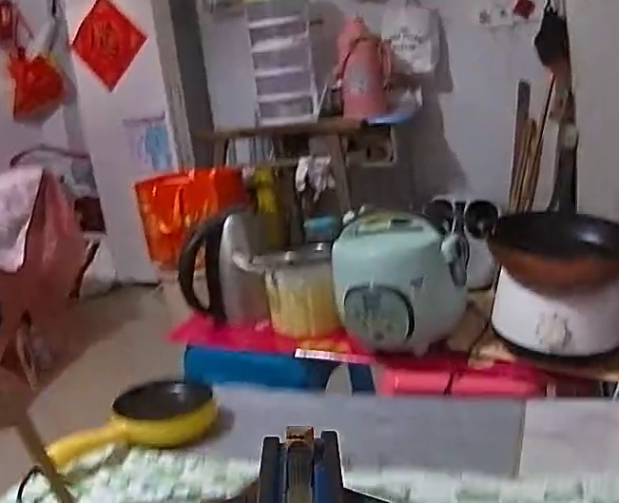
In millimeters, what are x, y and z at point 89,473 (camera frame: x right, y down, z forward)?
(-280, 278, 667)

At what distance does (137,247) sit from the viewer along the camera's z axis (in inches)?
107.89

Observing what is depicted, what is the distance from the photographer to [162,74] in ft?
7.692

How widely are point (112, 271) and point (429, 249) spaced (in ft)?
7.587

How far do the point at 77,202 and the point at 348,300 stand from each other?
2.366 meters

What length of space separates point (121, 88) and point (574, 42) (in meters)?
1.867

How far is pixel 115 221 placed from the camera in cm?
274.0

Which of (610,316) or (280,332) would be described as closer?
(610,316)

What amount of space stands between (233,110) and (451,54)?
1.013m

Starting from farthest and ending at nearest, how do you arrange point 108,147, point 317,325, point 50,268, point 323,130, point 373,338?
point 108,147 → point 323,130 → point 50,268 → point 317,325 → point 373,338

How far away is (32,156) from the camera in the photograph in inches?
112.41

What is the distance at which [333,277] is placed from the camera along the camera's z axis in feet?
3.219

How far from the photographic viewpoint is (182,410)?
761 millimetres

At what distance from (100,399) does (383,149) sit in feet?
4.409

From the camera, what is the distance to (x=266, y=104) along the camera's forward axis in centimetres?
220.0

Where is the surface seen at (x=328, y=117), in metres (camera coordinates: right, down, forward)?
(0.072, -0.506, 2.168)

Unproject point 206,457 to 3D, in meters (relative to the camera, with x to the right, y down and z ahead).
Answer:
(-0.130, 0.260, 0.700)

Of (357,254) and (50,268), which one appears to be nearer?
(357,254)

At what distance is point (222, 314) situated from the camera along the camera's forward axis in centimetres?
115.9

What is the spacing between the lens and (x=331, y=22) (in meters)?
2.325

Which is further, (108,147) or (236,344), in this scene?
(108,147)

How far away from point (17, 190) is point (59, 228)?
230 millimetres

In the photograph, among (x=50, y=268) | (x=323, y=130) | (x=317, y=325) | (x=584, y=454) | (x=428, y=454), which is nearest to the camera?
(x=584, y=454)
